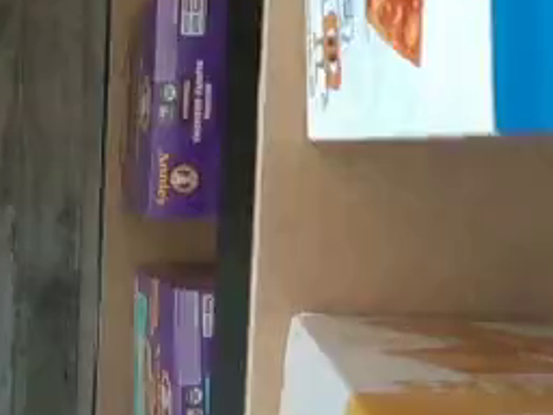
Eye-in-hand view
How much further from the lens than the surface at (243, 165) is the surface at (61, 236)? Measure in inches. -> Approximately 27.0in
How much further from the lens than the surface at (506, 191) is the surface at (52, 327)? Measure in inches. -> Approximately 27.7in
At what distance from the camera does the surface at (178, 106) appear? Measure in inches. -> Approximately 30.4in
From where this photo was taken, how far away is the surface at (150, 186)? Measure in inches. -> Approximately 30.5in
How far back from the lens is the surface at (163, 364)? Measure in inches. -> Approximately 32.2in
